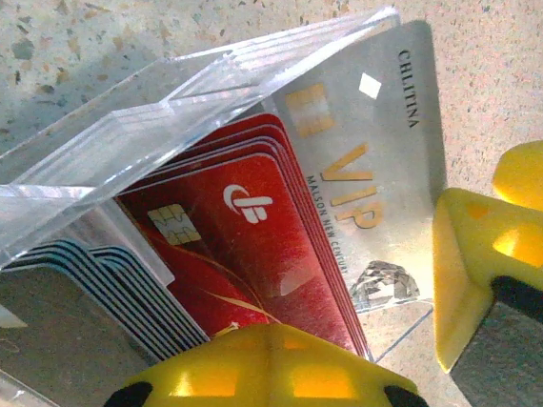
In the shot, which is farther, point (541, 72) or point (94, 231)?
point (541, 72)

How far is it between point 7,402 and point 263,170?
0.106 meters

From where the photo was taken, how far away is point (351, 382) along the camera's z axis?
6.7cm

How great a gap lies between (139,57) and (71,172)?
5.2cm

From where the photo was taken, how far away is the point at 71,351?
0.069 metres

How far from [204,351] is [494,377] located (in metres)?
0.056

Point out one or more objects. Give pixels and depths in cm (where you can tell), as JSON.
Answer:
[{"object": "credit cards", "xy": [244, 227], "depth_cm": 7.8}, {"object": "clear tray", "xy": [130, 122]}, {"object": "silver VIP card", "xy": [367, 161], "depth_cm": 9.0}]

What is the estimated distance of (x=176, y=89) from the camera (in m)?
0.089

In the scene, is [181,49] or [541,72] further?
[541,72]

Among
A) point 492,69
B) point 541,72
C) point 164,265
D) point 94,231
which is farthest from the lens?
point 541,72

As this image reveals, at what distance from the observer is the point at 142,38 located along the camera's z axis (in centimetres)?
10.5

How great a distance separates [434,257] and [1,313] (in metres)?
0.093

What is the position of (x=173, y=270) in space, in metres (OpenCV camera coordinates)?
(-0.023, 0.016, 0.087)

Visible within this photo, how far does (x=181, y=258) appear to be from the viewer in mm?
85

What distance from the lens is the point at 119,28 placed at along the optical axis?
10.1cm

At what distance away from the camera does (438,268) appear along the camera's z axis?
0.291 ft

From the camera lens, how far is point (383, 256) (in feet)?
0.362

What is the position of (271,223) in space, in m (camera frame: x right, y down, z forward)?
(0.000, 0.004, 0.077)
